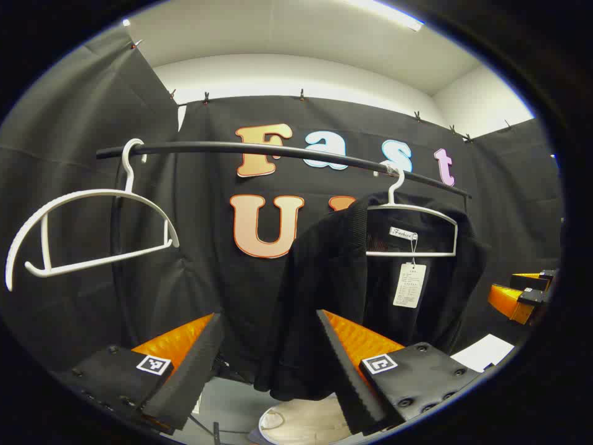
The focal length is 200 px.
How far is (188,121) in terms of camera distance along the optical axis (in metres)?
0.873

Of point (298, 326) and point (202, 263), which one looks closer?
point (298, 326)

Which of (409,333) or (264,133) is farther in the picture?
(264,133)

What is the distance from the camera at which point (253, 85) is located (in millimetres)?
938

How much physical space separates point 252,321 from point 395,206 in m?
0.939

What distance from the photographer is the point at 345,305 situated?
0.317 m

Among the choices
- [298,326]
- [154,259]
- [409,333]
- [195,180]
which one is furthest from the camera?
[195,180]

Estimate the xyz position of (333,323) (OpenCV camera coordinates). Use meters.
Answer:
(0.028, 0.079, 0.120)

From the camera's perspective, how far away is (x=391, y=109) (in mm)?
1002

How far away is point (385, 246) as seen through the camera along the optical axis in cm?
34.5

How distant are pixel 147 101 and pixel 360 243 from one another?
1.034 meters

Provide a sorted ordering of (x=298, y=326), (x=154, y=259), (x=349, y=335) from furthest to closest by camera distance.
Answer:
1. (x=154, y=259)
2. (x=298, y=326)
3. (x=349, y=335)

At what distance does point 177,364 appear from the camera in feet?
0.189

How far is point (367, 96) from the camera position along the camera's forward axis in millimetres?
994

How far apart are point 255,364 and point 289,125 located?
1.593 meters

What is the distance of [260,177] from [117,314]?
90.9cm

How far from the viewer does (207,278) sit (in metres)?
0.874

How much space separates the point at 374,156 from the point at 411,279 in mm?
854

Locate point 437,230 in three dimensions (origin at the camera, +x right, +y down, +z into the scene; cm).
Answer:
(28.7, 1.7, 32.4)

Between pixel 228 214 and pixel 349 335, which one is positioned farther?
pixel 228 214

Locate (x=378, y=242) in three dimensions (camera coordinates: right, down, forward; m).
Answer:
(0.158, 0.042, 0.351)

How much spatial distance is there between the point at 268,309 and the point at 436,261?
0.842 metres

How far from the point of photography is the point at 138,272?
1.819 ft
